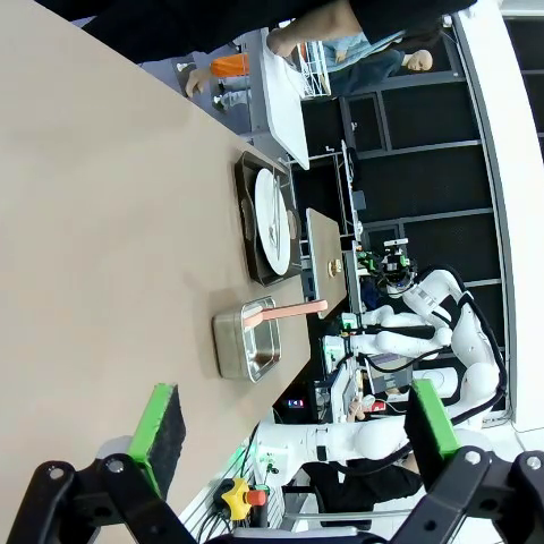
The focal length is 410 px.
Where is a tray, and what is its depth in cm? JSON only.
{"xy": [248, 164], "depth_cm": 89.0}
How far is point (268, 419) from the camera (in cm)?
121.2
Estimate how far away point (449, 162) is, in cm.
438.6
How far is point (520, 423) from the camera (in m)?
3.903
